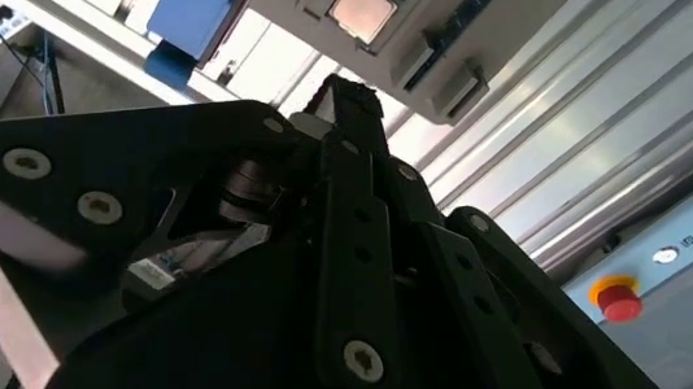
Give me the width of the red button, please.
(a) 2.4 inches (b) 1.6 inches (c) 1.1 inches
c
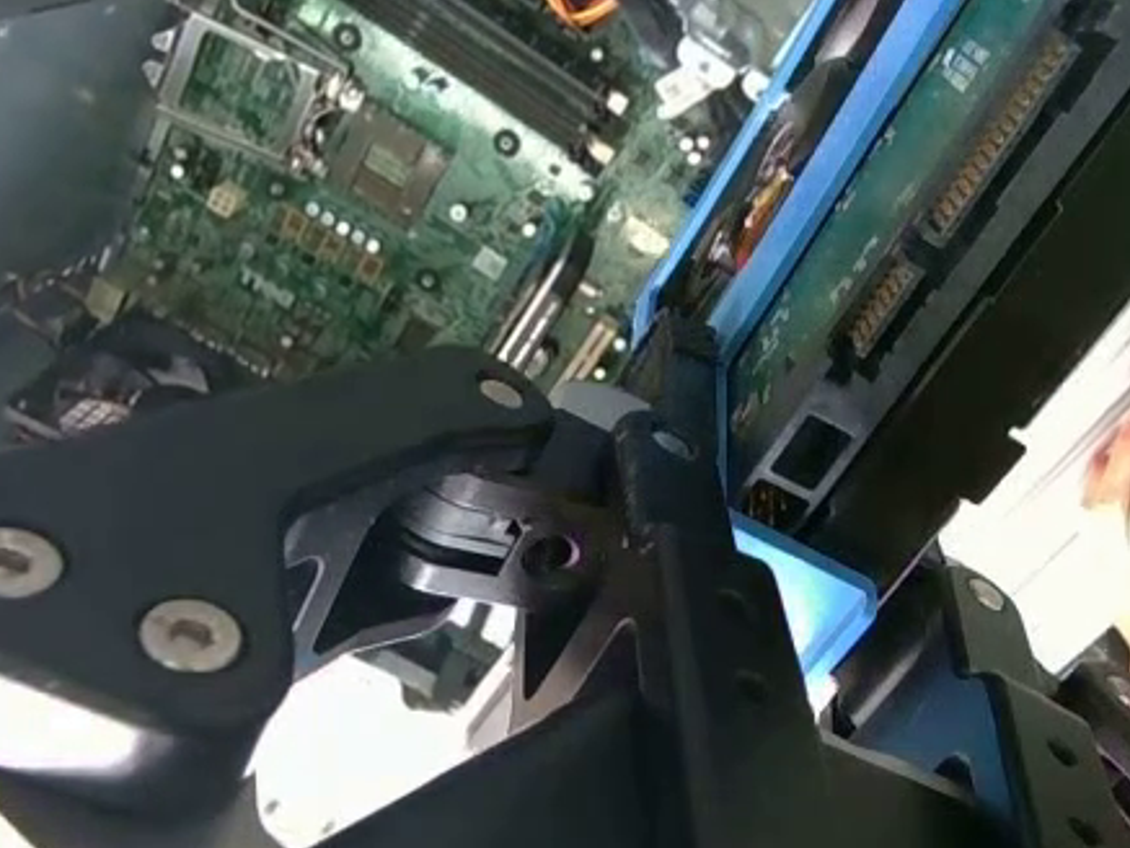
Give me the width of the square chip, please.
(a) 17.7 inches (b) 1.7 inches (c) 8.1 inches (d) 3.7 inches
b
